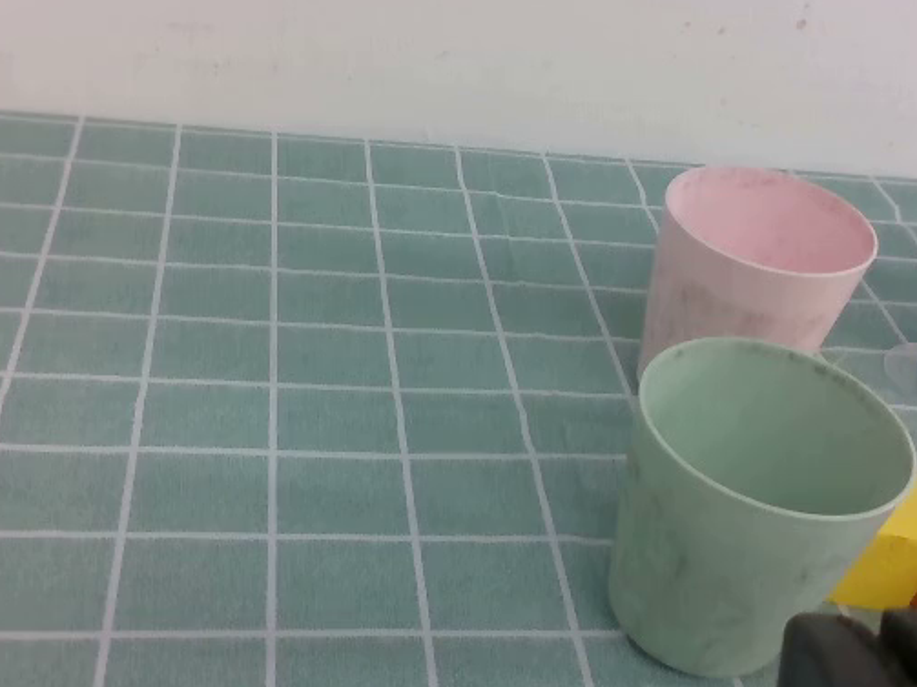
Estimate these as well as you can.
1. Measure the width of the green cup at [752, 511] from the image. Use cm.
7.4 centimetres
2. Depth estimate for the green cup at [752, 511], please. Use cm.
It's 30.0 centimetres away.
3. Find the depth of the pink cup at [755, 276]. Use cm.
I'd estimate 40.2 centimetres.
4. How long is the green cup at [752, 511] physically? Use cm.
Around 10.7 centimetres, longest side.
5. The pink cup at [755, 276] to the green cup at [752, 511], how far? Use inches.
~5.1 inches
